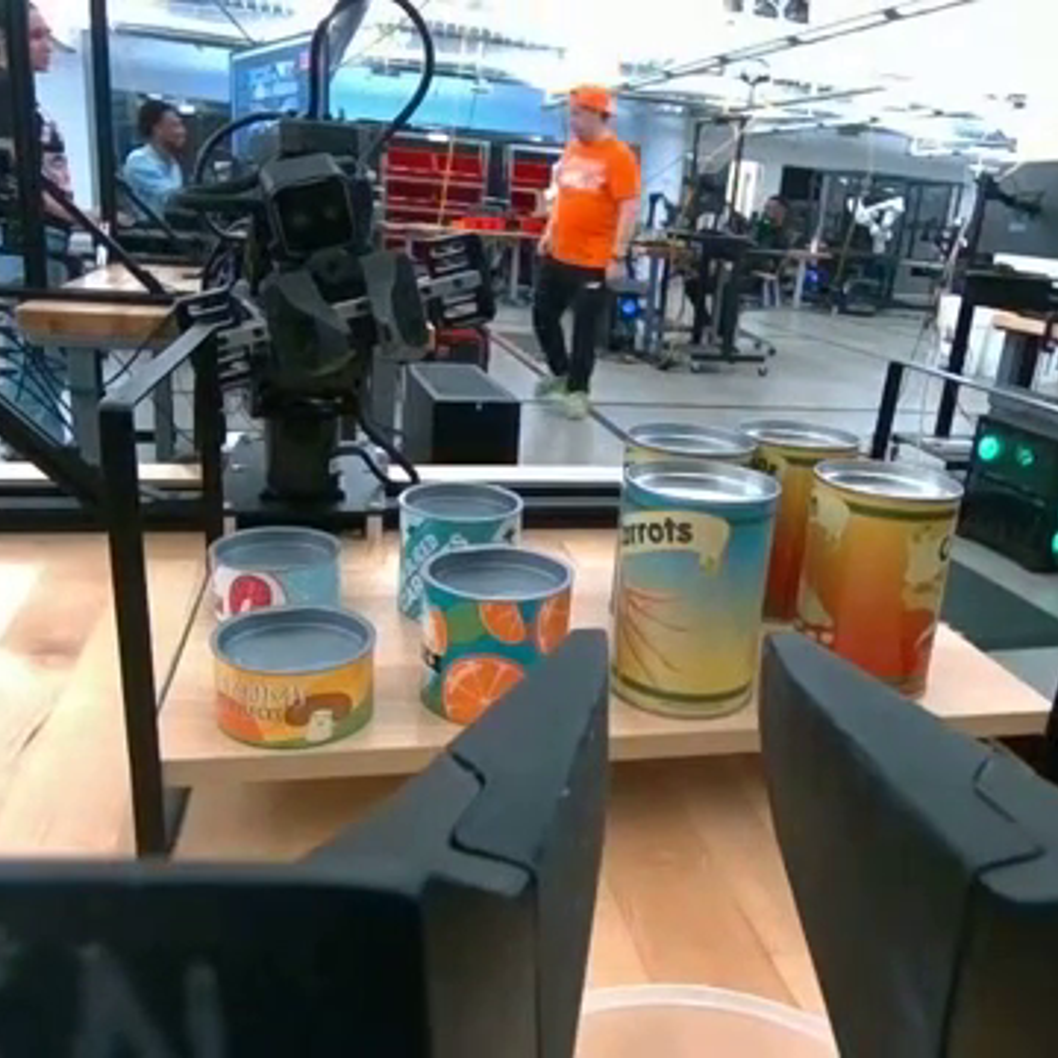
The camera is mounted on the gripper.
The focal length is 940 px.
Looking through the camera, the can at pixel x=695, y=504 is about 39 cm away.
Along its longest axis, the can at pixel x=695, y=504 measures 11 cm.
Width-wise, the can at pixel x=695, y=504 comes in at 6 cm.
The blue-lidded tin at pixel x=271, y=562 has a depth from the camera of 48 cm.
